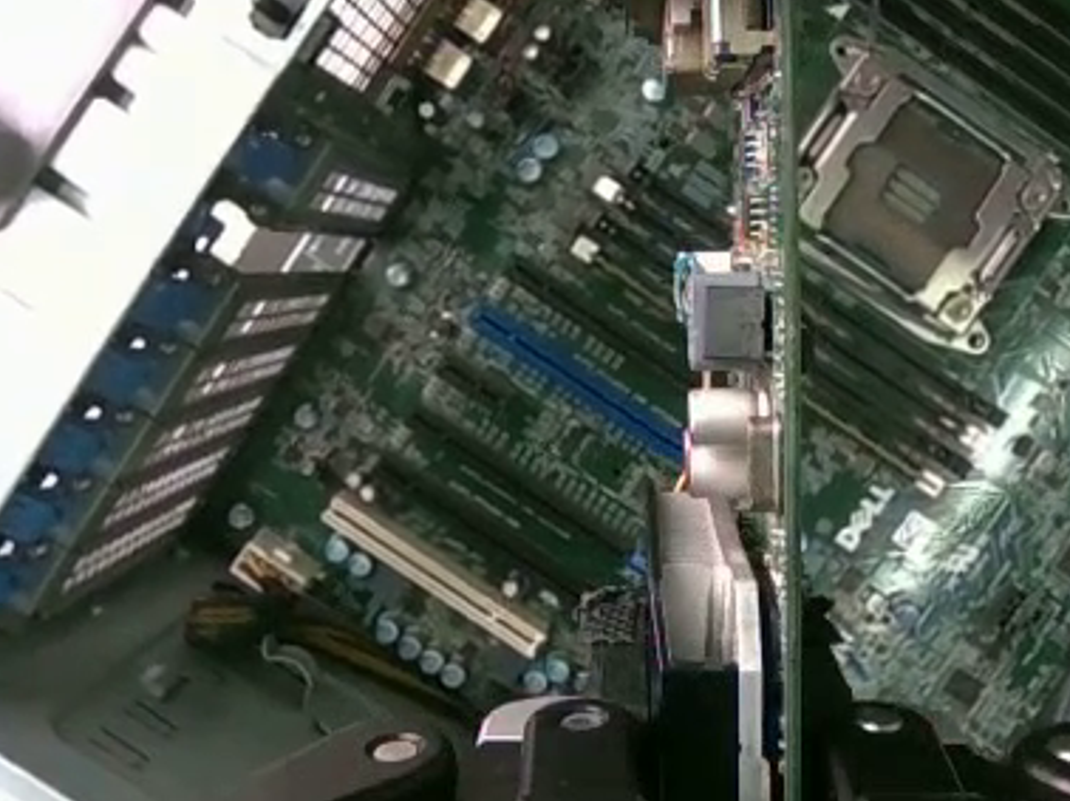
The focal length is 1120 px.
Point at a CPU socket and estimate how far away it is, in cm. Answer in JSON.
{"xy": [927, 202], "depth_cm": 37.9}
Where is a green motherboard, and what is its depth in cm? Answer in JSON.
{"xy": [468, 442], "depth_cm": 38.2}
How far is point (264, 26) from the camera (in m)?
0.23
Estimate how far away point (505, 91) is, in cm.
37.5
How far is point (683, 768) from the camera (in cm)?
11.3
